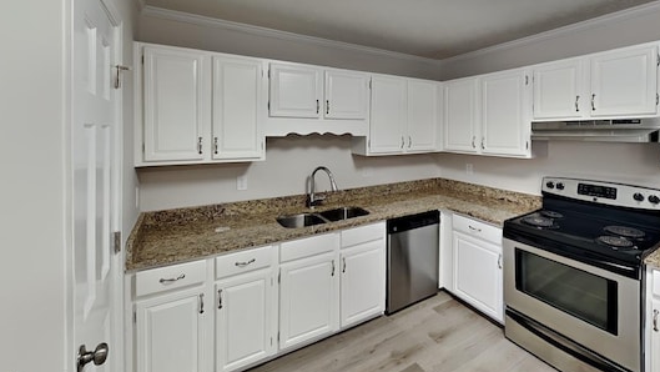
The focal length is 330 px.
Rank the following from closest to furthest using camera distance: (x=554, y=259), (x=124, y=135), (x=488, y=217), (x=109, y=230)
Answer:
(x=109, y=230) → (x=124, y=135) → (x=554, y=259) → (x=488, y=217)

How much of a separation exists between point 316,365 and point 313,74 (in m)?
2.17

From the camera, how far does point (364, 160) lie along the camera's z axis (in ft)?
11.3

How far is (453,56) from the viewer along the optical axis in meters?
3.62

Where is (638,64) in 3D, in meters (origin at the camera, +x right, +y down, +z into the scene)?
(1.92, -0.76, 1.87)

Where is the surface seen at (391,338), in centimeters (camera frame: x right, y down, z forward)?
(49, 119, 258)

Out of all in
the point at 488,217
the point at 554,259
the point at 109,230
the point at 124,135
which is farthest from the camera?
the point at 488,217

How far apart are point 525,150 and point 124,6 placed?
9.40 feet

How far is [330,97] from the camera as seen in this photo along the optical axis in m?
2.75

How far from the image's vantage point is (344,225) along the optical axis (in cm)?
256

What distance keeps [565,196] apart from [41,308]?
3.14 meters

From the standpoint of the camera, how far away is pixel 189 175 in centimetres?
262

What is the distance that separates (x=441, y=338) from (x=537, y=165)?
5.68 feet

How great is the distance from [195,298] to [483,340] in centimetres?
210

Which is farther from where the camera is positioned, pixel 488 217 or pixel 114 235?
pixel 488 217

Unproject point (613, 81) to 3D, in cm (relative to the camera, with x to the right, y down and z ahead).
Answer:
(187, -69, 200)

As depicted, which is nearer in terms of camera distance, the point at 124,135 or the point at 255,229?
the point at 124,135

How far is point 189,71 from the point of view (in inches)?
87.7

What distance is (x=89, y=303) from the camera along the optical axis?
3.82 feet

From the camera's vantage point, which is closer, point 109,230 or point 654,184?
point 109,230

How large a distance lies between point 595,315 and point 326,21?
9.07 feet

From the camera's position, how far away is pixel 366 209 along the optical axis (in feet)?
9.93

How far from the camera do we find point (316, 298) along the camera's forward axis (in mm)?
2491
